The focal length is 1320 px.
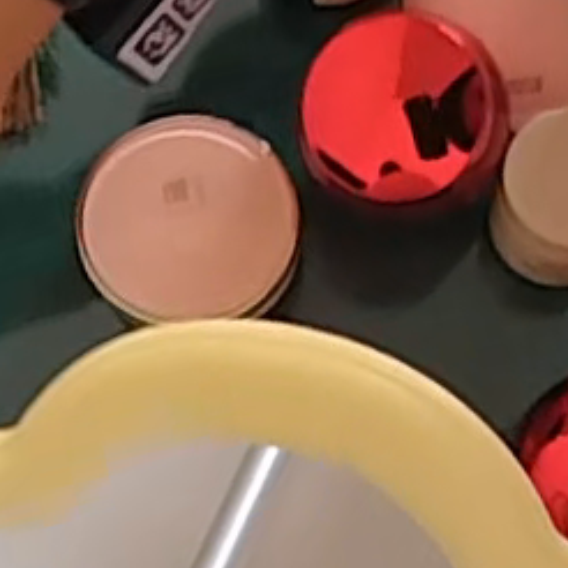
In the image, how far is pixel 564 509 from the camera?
0.418 metres

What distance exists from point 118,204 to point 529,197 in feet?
0.449

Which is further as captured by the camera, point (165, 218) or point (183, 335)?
point (165, 218)

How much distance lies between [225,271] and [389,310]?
0.108 m

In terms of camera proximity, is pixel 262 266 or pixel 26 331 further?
pixel 26 331

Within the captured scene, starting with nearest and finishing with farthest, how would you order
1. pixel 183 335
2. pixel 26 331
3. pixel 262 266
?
pixel 183 335, pixel 262 266, pixel 26 331

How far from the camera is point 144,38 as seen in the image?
404mm

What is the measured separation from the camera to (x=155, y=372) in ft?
0.589

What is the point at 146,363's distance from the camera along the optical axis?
0.592 feet

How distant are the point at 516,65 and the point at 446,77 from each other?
0.026 metres

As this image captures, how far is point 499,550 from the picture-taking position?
173 millimetres

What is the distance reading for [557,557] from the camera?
17.3 centimetres

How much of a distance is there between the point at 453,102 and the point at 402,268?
0.237ft

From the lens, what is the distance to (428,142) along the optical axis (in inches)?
19.84

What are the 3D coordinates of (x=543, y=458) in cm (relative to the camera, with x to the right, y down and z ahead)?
(8.3, 5.6, 41.4)

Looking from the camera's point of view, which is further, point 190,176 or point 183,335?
point 190,176

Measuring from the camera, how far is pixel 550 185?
0.419 m

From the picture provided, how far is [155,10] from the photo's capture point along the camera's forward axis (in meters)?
0.401

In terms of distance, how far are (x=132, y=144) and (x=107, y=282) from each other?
0.158ft

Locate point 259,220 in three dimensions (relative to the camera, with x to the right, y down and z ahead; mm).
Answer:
(-8, -21, 444)

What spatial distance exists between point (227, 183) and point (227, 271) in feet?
0.103

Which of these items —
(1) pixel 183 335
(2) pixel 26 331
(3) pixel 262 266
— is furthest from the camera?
(2) pixel 26 331

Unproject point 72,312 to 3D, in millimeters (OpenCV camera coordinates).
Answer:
(-88, 12, 565)
